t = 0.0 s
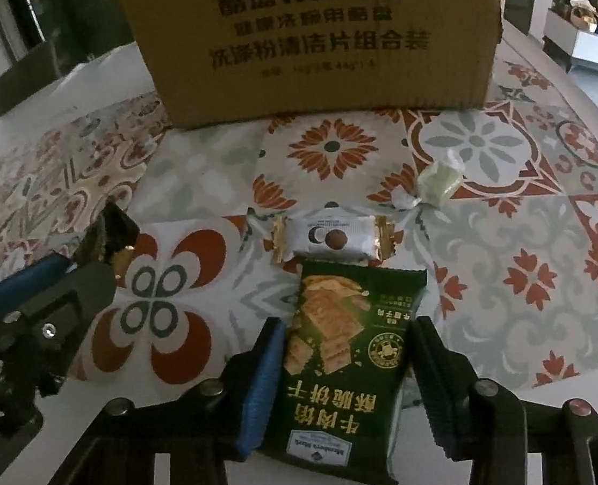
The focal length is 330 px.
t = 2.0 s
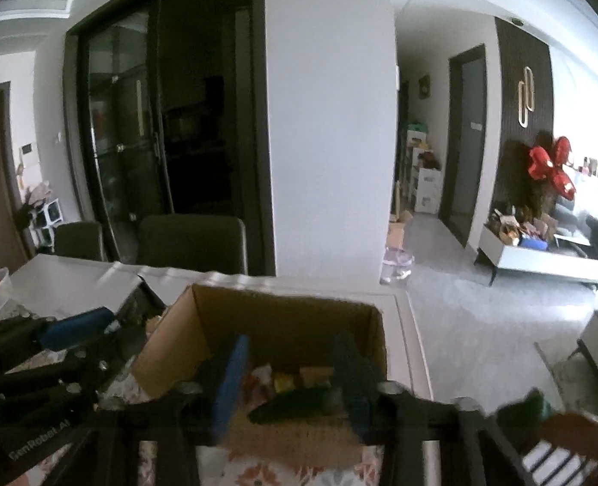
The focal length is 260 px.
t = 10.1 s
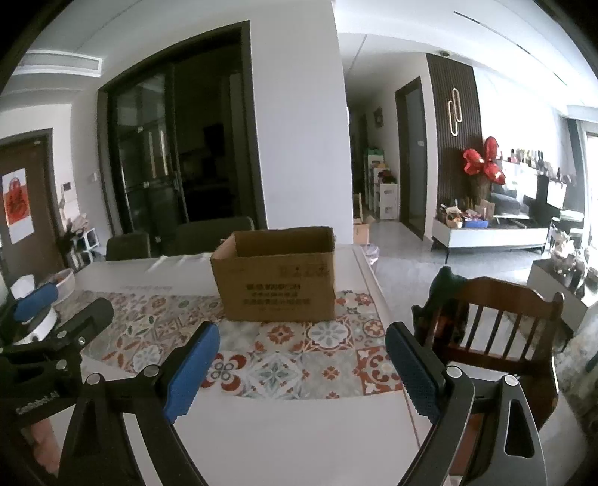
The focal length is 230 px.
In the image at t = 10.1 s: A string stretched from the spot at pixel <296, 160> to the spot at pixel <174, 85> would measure 1.24 m.
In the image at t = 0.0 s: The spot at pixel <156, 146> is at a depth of 0.24 m.
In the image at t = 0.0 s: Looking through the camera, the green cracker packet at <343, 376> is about 0.11 m away.
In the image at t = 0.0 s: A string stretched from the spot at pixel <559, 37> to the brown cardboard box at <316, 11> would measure 2.25 m.
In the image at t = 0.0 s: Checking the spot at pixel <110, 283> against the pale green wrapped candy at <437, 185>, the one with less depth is the spot at pixel <110, 283>.
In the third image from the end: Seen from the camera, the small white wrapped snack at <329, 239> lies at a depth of 0.14 m.
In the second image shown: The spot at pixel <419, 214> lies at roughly 3.14 m from the camera.
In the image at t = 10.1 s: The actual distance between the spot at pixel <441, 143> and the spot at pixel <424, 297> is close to 1.62 m.
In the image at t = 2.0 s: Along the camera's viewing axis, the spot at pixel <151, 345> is 0.22 m out.
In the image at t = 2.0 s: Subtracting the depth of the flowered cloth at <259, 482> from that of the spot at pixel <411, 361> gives 0.16 m.
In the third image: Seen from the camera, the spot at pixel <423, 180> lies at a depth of 2.55 m.
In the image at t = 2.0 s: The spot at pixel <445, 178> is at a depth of 2.84 m.
